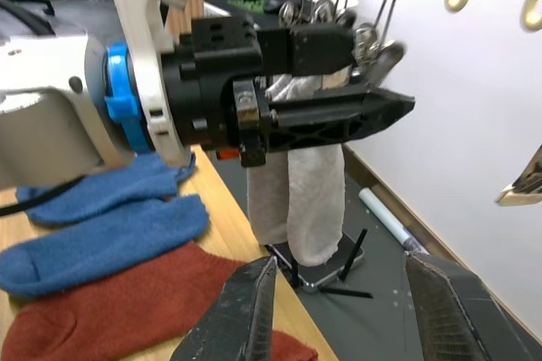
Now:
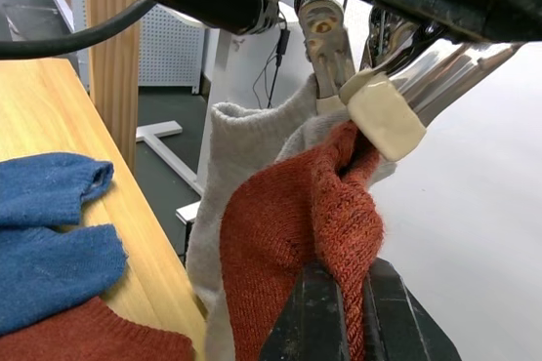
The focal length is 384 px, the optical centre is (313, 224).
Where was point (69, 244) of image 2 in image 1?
[172, 208]
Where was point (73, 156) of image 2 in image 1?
hidden
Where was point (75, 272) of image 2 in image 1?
[177, 226]
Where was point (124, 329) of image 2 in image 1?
[210, 259]
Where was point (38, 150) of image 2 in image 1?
hidden
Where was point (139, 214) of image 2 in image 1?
[216, 187]
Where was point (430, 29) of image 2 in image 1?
moved
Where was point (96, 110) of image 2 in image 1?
hidden
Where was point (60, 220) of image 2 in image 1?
[164, 193]
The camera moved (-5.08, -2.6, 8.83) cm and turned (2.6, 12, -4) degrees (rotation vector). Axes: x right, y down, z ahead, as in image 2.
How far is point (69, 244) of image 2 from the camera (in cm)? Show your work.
In image 1: (172, 208)
Lens distortion: small
Corrected for the turn = (172, 208) rotated by (-2.6, -12, 4) degrees = (73, 211)
Disparity in y = 211 − 244 = -33 px
Pixels from centre = 211 − 224 = -13 px
Depth = (focal length × move down − pixels from centre × move ahead) ÷ disparity = (384 × (-2.6) − (-13) × 8.83) ÷ (-33) = (-998.4 − (-114.79)) ÷ (-33) = -883.61 ÷ (-33) = 26.8 cm
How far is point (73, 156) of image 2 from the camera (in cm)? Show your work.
In image 1: hidden, so can't triangulate
Depth by eye ≈ 32.8 cm
